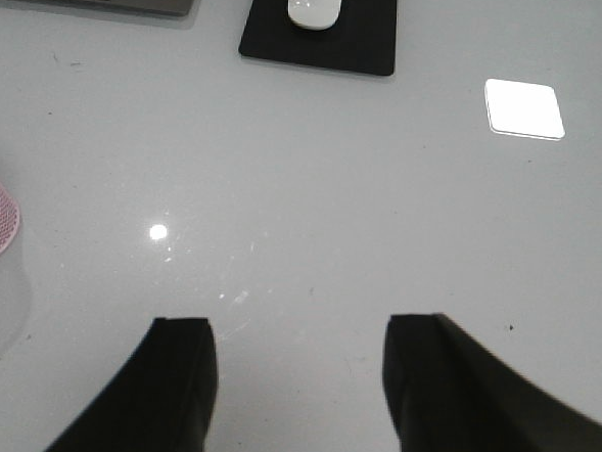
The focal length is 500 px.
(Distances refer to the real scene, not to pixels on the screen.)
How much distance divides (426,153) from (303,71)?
0.155 m

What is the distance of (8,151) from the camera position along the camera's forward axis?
0.430 m

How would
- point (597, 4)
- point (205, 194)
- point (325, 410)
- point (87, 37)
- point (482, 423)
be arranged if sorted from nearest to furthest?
point (482, 423) → point (325, 410) → point (205, 194) → point (87, 37) → point (597, 4)

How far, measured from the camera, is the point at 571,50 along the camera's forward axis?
0.572 metres

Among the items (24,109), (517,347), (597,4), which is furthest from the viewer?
(597,4)

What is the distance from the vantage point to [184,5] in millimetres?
544

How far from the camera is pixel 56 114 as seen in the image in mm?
457

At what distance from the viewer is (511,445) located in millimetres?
74

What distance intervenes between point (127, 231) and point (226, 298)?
0.099 meters

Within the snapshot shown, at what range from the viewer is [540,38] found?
22.82 inches

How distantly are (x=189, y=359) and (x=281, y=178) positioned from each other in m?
0.352

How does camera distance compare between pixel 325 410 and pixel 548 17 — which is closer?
pixel 325 410

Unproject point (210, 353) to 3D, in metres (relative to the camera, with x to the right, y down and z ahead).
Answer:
(-0.019, 0.027, 0.108)

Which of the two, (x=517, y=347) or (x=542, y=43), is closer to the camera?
(x=517, y=347)

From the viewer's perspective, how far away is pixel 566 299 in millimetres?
400

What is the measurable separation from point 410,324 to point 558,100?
0.502 metres

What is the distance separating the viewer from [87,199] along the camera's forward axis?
16.16 inches

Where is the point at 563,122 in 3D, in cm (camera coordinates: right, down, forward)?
(26.0, -10.3, 50.8)

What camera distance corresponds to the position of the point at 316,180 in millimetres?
442

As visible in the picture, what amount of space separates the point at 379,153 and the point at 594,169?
0.654 ft

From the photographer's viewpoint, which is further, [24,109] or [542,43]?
[542,43]

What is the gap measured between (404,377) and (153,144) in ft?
1.301

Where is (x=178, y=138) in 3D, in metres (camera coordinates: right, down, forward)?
(-0.112, -0.080, 0.455)
